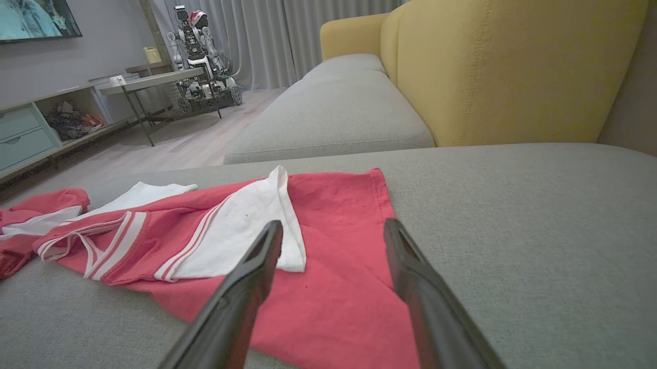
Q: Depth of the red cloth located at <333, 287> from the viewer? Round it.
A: ~18 cm
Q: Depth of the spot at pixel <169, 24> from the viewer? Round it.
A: ~279 cm
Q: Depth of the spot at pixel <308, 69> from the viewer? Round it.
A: ~323 cm
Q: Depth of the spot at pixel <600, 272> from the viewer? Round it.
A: ~19 cm
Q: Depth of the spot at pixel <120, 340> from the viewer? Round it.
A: ~19 cm
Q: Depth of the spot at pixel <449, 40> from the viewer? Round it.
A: ~52 cm
